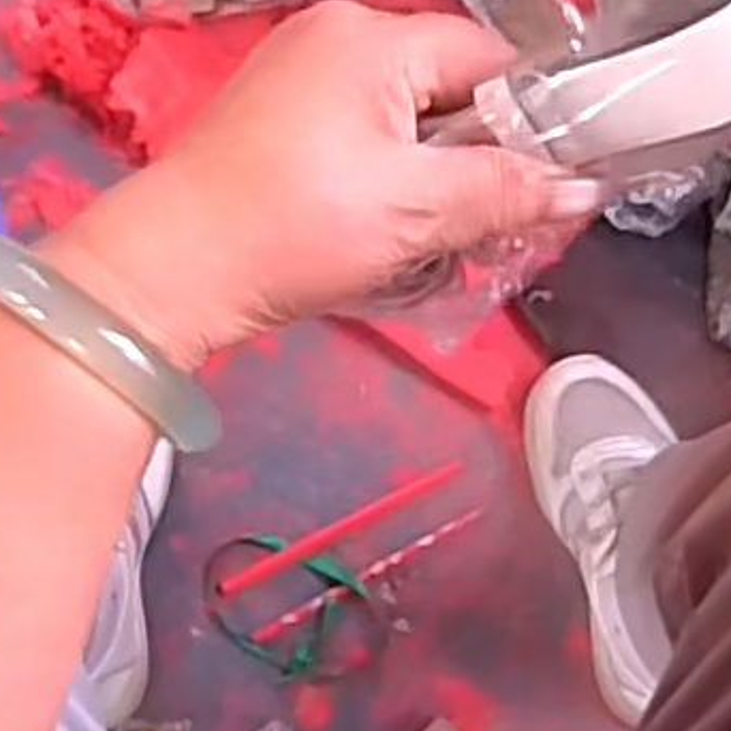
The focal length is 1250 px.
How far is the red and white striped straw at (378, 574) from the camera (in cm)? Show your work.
Edge pixels: (253, 641), (481, 515)
Actual span ≈ 17.1 cm
Span in the image = √((481 − 253)² + (641 − 515)²) = 260 px
Depth = focal length × actual span ÷ span in the image = 1250 × 17.1 ÷ 260 = 82.2 cm
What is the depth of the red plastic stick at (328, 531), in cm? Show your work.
Edge pixels: (216, 592), (459, 467)
Actual span ≈ 18.1 cm
Span in the image = √((459 − 216)² + (592 − 467)²) = 273 px
Depth = focal length × actual span ÷ span in the image = 1250 × 18.1 ÷ 273 = 82.9 cm
